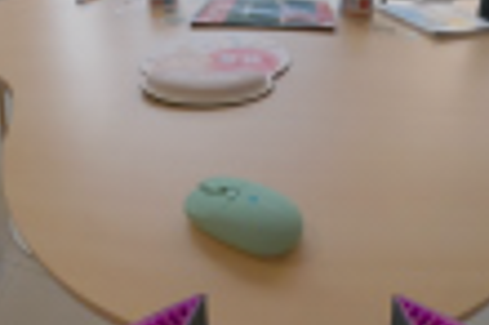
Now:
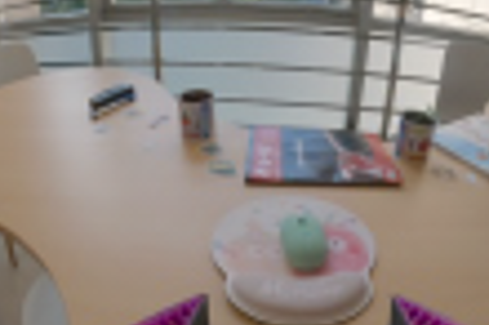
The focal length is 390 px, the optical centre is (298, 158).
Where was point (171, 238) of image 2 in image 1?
[113, 58]
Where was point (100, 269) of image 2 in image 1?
[49, 80]
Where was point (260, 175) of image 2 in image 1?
[204, 21]
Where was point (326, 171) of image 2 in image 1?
[268, 20]
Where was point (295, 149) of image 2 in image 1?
[244, 7]
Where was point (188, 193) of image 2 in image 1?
[139, 34]
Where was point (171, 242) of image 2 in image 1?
[112, 60]
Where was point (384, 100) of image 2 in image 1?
hidden
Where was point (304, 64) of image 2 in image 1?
out of view
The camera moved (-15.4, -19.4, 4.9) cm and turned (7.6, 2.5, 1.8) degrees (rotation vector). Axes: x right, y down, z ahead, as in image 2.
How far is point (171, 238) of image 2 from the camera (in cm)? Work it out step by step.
Match in image 1: (113, 58)
Lens distortion: too large to triangulate
Depth: about 53.3 cm
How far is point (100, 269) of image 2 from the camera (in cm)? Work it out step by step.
Match in image 1: (49, 80)
Lens distortion: too large to triangulate
Depth: about 46.4 cm
